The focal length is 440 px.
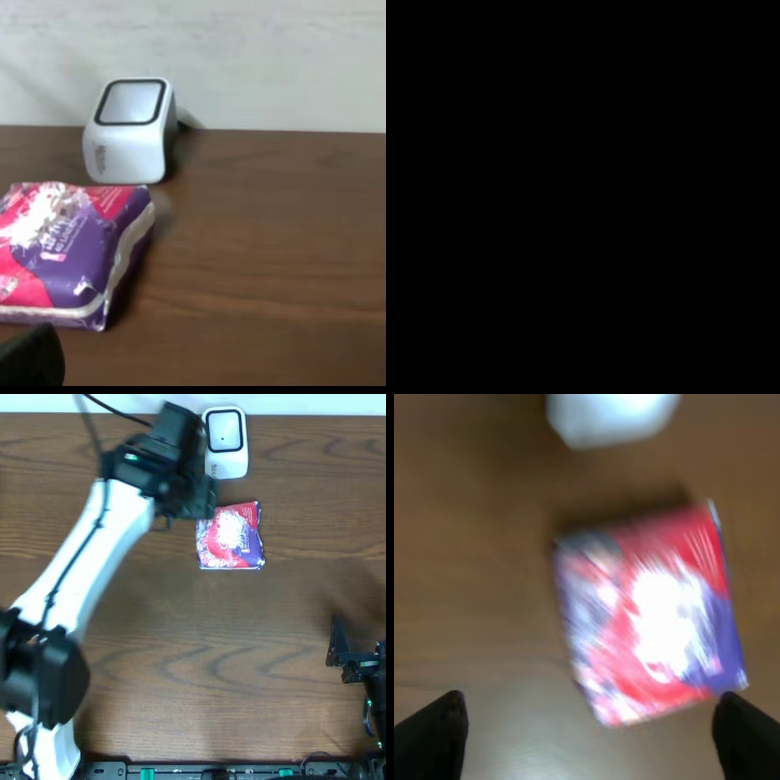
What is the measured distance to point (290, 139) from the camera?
1.901 feet

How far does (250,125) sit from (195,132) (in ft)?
0.260

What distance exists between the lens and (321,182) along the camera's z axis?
0.474 metres

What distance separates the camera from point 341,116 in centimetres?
56.1

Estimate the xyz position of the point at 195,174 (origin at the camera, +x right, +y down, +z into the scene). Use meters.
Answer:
(0.005, -0.021, 0.522)

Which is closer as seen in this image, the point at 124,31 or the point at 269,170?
the point at 269,170

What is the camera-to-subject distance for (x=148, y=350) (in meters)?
0.314

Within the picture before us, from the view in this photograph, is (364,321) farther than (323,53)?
No

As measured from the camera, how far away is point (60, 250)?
0.324 m

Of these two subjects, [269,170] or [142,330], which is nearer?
[142,330]

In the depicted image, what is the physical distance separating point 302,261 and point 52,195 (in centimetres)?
20.9

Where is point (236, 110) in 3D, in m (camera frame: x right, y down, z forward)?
(0.060, -0.111, 0.598)

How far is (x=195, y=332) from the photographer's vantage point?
32.0 cm

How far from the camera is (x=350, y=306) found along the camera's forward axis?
318mm

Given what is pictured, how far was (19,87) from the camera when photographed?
670 mm

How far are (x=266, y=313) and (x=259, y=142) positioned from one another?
302mm

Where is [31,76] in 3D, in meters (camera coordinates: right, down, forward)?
(-0.215, -0.159, 0.655)

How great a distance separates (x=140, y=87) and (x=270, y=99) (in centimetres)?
16.8

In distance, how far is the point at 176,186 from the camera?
50.5 centimetres

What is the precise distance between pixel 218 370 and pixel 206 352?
0.056 feet

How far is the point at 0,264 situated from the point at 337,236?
27.0 cm

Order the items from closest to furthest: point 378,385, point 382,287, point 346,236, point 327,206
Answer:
point 378,385 → point 382,287 → point 346,236 → point 327,206

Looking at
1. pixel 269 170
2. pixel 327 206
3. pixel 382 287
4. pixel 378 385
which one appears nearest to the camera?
pixel 378 385
